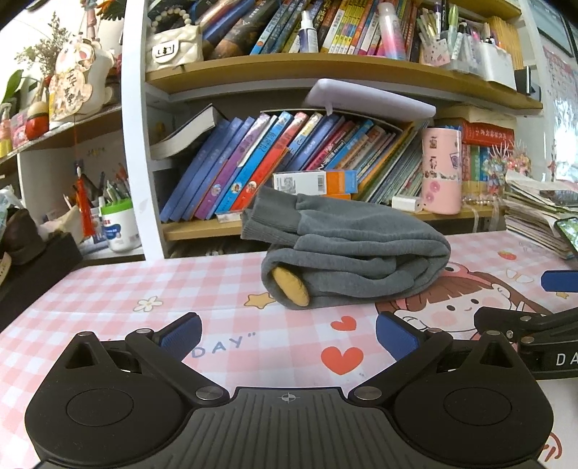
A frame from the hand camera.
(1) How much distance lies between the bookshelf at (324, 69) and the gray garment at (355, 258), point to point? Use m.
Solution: A string stretched from the bookshelf at (324, 69) to the gray garment at (355, 258) would measure 0.367 meters.
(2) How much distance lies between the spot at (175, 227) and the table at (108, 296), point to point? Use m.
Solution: A string stretched from the spot at (175, 227) to the table at (108, 296) would measure 0.202 meters.
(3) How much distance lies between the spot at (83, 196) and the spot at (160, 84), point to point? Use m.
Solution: A string stretched from the spot at (83, 196) to the spot at (160, 84) would measure 0.258 meters.
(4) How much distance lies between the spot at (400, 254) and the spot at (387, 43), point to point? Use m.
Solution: A string stretched from the spot at (400, 254) to the spot at (387, 43) would measure 0.431 meters.
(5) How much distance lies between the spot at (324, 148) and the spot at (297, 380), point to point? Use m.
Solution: A string stretched from the spot at (324, 148) to the spot at (297, 380) would measure 0.417 meters.
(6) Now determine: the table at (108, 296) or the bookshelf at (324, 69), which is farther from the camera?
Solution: Of the table at (108, 296) and the bookshelf at (324, 69), the camera is farther from the bookshelf.
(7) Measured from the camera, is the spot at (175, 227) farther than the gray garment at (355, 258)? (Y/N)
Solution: Y
